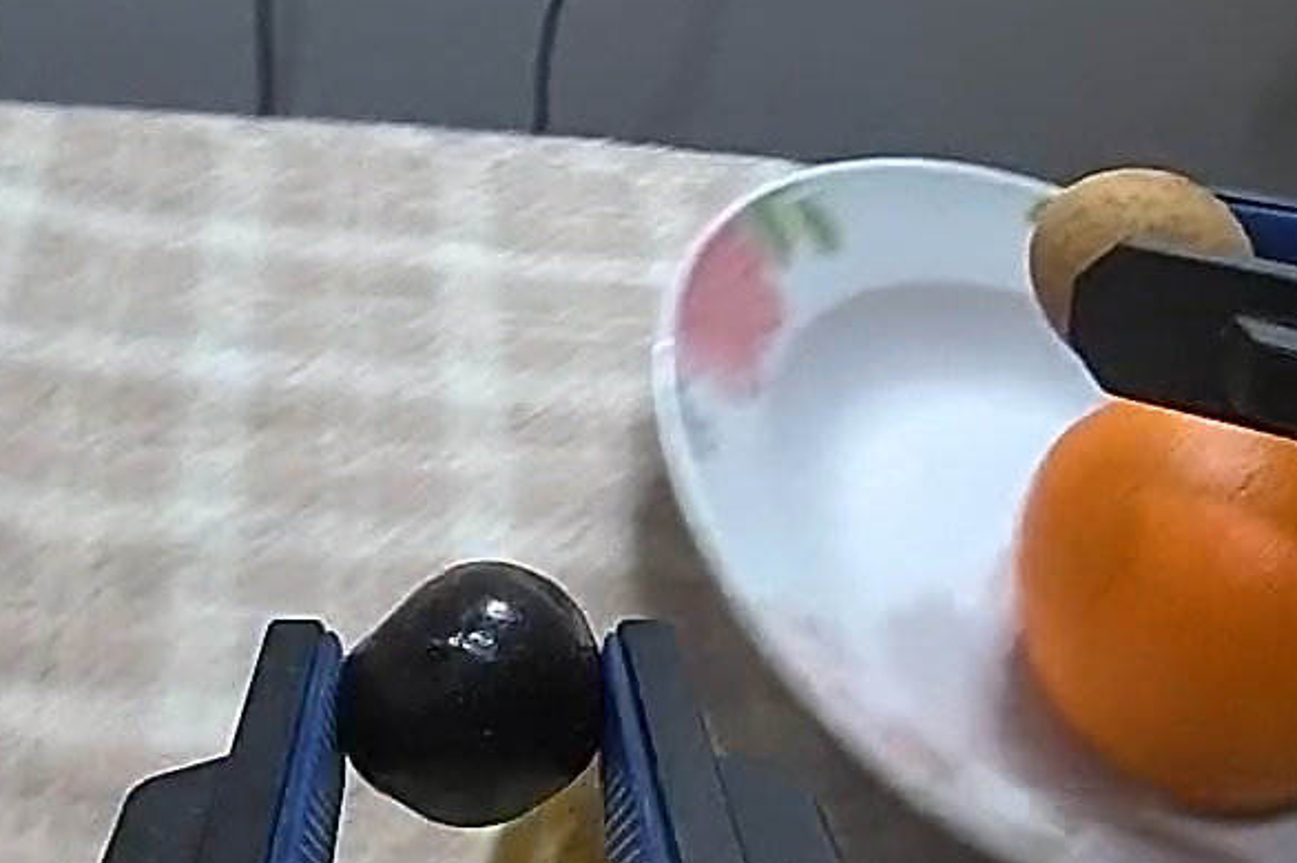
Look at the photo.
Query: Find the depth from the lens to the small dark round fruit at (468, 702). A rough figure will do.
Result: About 11 cm
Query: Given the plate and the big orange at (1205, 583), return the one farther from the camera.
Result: The plate
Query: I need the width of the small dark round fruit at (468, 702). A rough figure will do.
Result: About 2 cm
